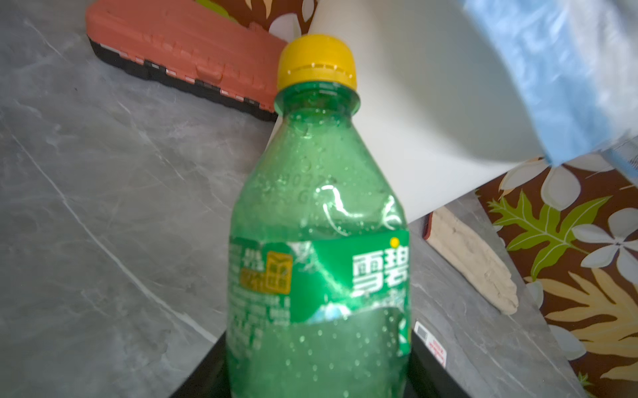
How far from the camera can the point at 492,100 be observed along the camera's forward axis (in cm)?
13.5

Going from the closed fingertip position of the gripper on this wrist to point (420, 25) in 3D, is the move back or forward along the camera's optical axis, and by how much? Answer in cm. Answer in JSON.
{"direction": "forward", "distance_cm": 2.3}

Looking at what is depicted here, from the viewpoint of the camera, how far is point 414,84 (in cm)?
14.0

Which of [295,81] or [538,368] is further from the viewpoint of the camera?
[538,368]

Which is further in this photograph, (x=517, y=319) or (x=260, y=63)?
(x=517, y=319)

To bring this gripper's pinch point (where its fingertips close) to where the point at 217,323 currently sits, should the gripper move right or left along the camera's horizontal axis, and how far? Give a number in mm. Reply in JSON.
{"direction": "left", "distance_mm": 94}

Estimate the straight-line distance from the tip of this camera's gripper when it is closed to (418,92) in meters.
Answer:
0.139

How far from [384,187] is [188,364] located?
224 millimetres

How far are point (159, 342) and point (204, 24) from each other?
400 mm

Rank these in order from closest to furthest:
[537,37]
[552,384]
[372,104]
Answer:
[537,37]
[372,104]
[552,384]

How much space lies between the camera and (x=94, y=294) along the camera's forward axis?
0.182 metres

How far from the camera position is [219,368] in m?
0.062

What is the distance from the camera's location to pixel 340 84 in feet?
0.226

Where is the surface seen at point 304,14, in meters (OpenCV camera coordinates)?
(-0.026, -0.332, 0.433)

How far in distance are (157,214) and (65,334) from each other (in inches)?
4.18

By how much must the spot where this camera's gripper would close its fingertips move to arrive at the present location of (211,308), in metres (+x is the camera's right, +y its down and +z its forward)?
(-0.101, 0.050, 0.122)

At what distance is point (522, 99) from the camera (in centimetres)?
10.1

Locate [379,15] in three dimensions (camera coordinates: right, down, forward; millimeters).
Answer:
(34, -93, 122)

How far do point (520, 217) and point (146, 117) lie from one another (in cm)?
91.5

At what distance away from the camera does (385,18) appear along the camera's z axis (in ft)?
0.400

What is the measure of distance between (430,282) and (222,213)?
35.3 centimetres

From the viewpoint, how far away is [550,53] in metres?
0.092

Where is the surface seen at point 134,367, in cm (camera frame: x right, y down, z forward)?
(-14.2, 12.4, 17.3)

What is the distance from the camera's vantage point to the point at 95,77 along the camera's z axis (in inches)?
10.92

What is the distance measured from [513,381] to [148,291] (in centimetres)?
54.1

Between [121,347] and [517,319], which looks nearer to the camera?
[121,347]

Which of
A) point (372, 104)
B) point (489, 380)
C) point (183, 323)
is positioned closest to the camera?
point (372, 104)
